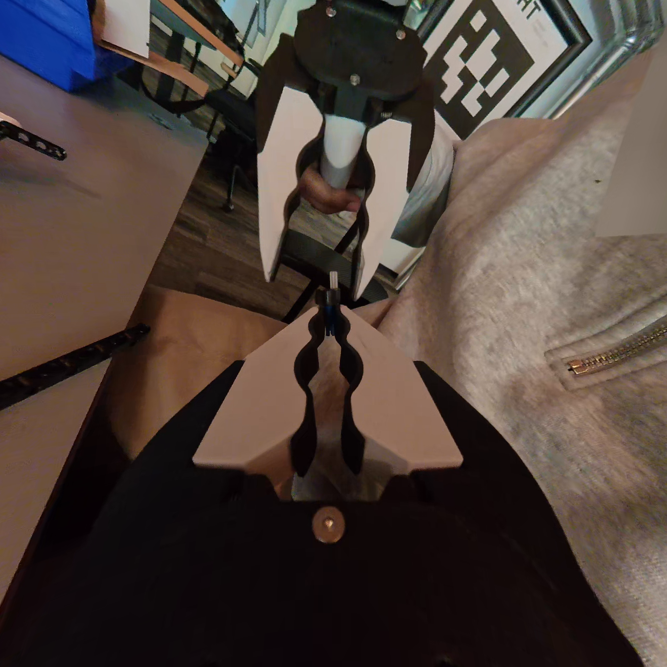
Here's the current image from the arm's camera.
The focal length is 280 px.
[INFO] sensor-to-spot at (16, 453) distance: 0.108m.
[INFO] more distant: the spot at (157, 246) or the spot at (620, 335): The spot at (157, 246).
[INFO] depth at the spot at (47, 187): 0.205m.
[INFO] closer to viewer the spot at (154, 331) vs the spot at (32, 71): The spot at (154, 331).
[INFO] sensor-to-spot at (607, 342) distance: 0.154m.
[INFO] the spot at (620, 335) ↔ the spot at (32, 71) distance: 0.567m.
